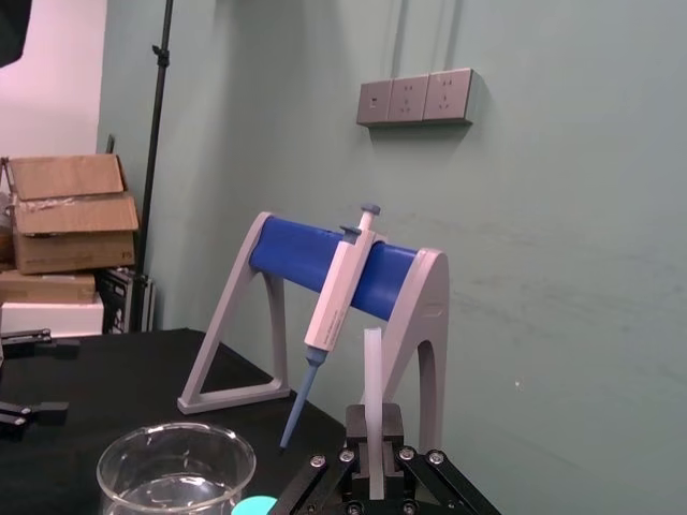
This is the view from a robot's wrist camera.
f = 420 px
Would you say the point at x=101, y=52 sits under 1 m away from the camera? No.
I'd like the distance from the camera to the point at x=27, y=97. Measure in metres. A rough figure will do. 2.20 m.
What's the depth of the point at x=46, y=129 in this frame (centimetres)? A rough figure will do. 229 cm.
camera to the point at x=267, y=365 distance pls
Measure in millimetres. 1179 mm.
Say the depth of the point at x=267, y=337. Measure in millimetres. 1180 mm.
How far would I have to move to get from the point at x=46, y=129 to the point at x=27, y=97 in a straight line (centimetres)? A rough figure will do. 17 cm.
